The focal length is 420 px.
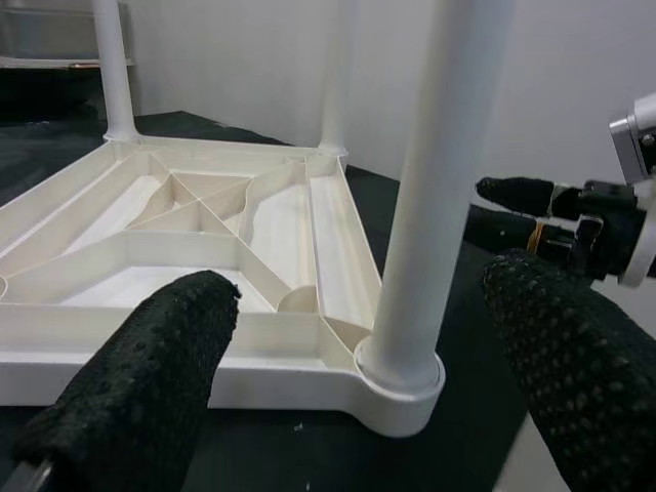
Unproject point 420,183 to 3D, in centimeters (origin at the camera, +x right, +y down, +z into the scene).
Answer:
(3.9, -2.7, 18.3)

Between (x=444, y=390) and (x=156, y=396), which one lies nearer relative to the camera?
(x=156, y=396)

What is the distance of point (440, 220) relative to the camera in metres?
0.19

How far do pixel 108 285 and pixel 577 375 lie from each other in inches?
11.86

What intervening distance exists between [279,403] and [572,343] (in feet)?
0.59

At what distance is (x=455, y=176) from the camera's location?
0.585 ft

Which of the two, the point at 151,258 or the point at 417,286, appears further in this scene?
the point at 151,258

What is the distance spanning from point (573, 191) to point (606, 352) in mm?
257

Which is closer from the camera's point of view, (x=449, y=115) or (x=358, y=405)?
(x=449, y=115)

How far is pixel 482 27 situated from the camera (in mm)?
155

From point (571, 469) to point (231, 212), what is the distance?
0.40 metres

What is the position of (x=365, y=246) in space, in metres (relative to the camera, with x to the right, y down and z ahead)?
(0.028, 0.001, 0.352)

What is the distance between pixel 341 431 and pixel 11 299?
0.21m

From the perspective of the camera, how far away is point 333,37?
1.760ft

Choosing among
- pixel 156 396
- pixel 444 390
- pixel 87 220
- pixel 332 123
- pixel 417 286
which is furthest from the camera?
pixel 332 123

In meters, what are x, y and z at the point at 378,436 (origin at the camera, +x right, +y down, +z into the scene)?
(0.024, 0.100, 0.218)

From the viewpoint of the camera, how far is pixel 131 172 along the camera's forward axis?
1.575 ft

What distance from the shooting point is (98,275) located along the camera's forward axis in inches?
11.69

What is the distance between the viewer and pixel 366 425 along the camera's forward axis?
22.2 centimetres

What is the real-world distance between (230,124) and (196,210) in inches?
19.49

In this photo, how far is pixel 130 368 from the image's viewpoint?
0.06 metres

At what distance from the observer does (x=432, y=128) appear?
0.17 metres

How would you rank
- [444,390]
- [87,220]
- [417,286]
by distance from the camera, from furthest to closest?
[87,220] → [444,390] → [417,286]
